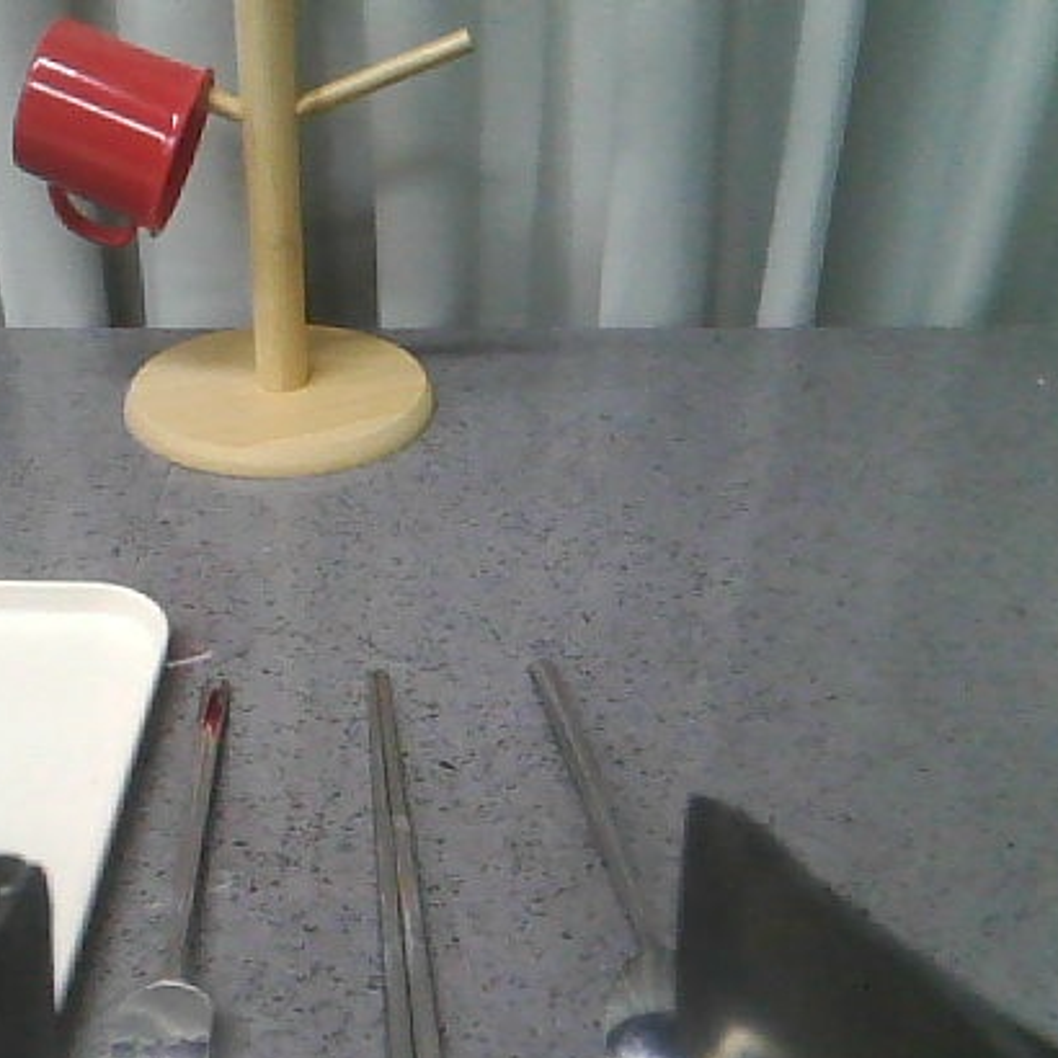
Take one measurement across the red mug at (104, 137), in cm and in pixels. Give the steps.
Actual size ≈ 7.2 cm
Edges: (19, 106), (188, 169)
Size in pixels = √((188 - 19)² + (169 - 106)²) = 180 px
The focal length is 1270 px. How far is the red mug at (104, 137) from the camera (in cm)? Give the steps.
Depth = focal length × actual size / size in pixels = 1270 × 7.2 / 180 = 50.8 cm
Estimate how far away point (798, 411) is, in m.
0.60
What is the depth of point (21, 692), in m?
0.44
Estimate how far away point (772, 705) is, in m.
0.43
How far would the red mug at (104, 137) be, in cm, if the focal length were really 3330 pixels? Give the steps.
Depth = focal length × actual size / size in pixels = 3330 × 7.2 / 180 = 133.2 cm
